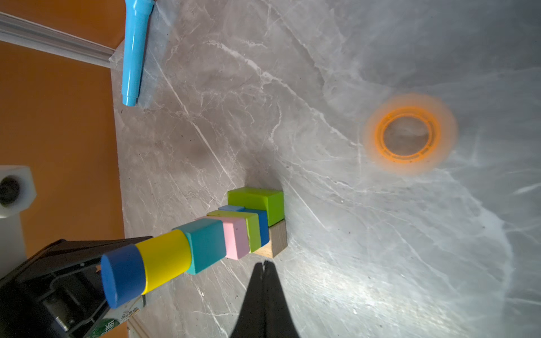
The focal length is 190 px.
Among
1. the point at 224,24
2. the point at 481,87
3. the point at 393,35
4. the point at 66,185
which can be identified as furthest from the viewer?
the point at 66,185

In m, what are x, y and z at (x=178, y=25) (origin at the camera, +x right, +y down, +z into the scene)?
(-0.144, -0.218, 0.320)

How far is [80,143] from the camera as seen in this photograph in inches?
20.37

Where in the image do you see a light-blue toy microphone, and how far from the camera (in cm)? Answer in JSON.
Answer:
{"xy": [134, 53], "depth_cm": 38.3}

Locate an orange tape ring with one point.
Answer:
(410, 137)

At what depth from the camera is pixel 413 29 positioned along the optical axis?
0.14m

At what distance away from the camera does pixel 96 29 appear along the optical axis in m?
0.48

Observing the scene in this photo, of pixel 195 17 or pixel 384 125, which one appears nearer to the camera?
pixel 384 125

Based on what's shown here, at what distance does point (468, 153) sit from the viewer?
12.3 centimetres

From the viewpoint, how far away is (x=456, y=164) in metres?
0.13

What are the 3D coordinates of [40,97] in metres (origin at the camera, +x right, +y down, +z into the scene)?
(-0.557, -0.155, 0.470)

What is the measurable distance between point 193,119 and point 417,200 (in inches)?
11.81

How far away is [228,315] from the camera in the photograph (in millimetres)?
290

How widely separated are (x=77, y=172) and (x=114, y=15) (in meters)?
0.39

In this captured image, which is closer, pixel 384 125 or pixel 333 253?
pixel 384 125

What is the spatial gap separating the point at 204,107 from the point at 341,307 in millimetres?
287

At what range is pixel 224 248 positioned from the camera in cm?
16.1

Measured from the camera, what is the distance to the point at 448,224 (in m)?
0.13

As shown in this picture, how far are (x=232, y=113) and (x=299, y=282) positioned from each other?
207 millimetres
